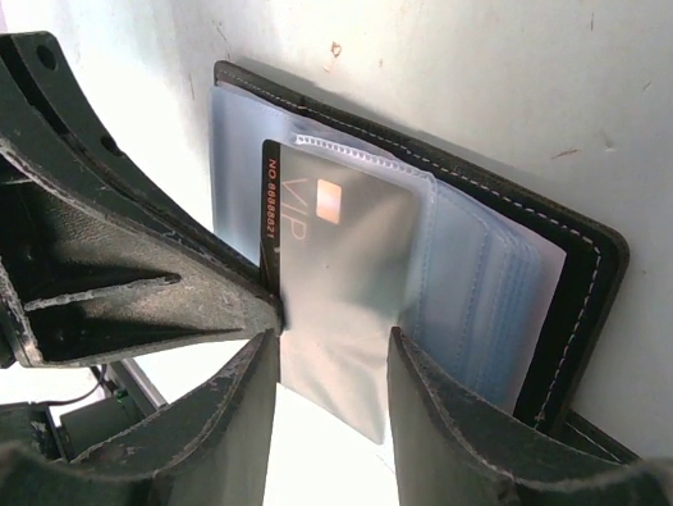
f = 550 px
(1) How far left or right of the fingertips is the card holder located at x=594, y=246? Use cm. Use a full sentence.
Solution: With respect to the gripper tips, the lateral displacement of the card holder located at x=594, y=246 is 5 centimeters to the right.
